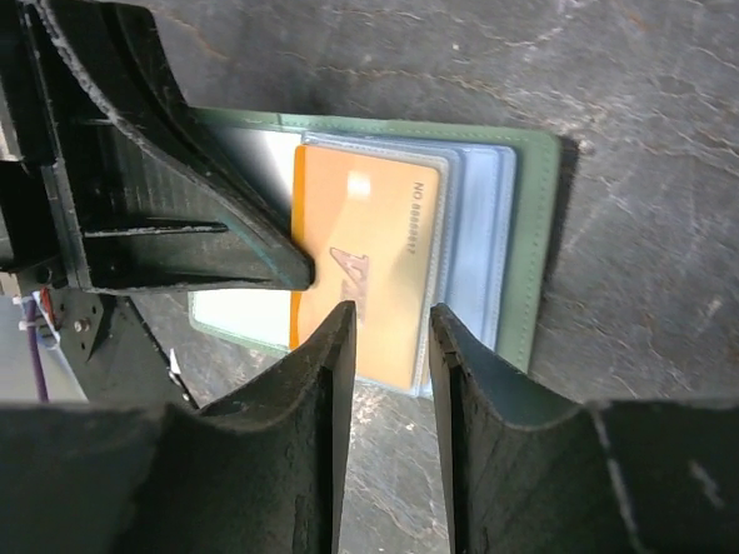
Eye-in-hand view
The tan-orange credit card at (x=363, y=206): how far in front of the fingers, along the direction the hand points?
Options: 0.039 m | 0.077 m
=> 0.039 m
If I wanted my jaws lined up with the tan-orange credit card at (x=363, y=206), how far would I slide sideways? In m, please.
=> Left: 0.009 m
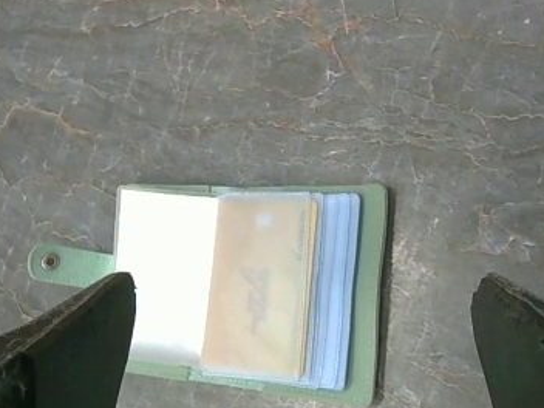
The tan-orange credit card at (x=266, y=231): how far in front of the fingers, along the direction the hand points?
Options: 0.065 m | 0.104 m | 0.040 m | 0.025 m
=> 0.104 m
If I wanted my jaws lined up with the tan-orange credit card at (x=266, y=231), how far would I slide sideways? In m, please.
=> Left: 0.018 m
